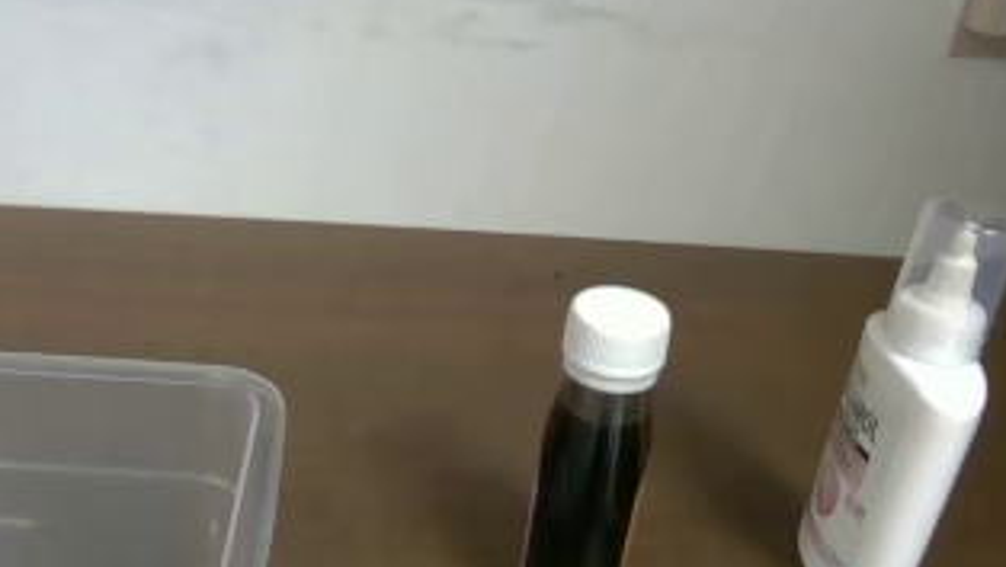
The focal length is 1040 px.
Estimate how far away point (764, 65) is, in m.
0.586
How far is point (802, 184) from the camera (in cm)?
62.3
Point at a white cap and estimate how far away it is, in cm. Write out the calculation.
Pixel: (619, 321)
Opposite edges: (565, 327), (665, 352)
Size in pixels = √((665 − 565)² + (352 − 327)²) = 103 px
Physical size ≈ 3.0 cm
Distance from the camera = focal length × physical size ÷ size in pixels = 1040 × 3.0 ÷ 103 = 30.3 cm
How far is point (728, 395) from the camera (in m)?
0.487
